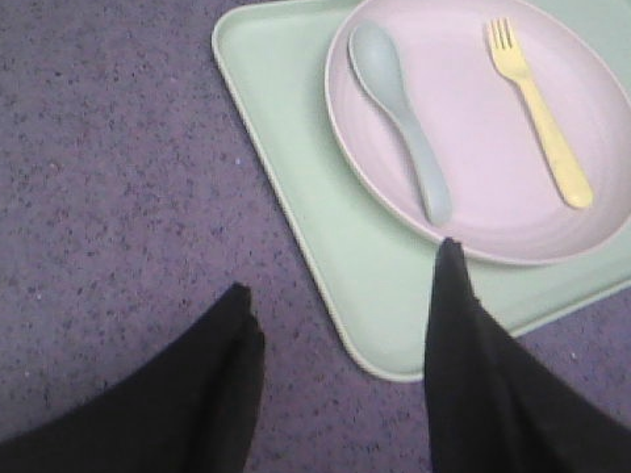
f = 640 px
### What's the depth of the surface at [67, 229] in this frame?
34.6 cm

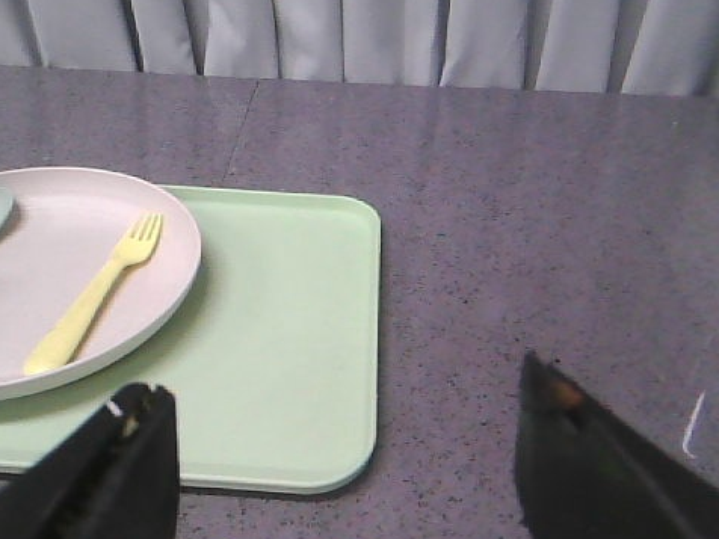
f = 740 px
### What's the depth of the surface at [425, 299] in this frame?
49.3 cm

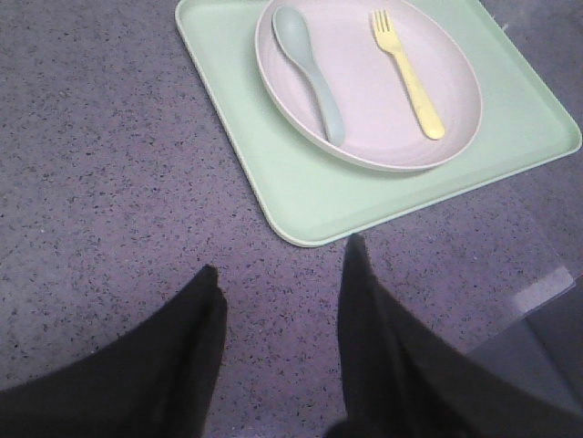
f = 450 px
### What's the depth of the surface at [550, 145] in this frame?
47.6 cm

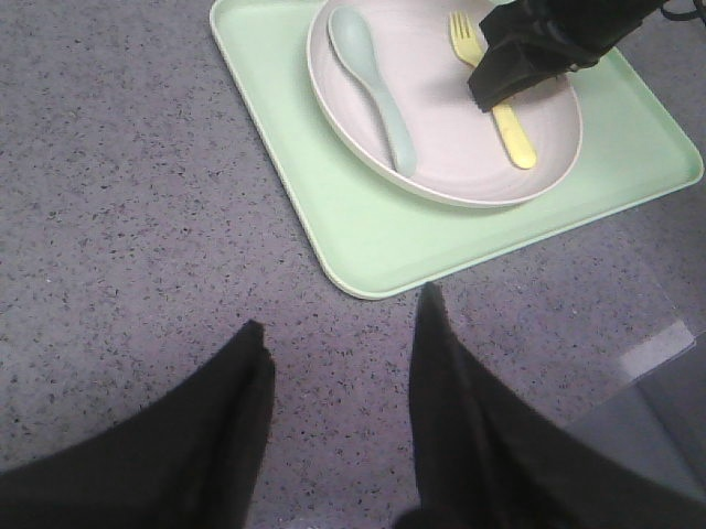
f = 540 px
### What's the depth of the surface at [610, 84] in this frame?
51.7 cm

